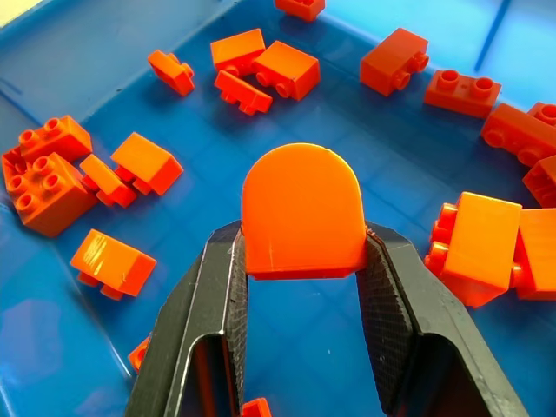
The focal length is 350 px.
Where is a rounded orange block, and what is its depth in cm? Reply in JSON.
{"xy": [302, 207], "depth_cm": 8.9}
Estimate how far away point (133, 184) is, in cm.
18.0
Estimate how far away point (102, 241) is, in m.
0.154
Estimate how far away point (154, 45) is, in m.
0.222
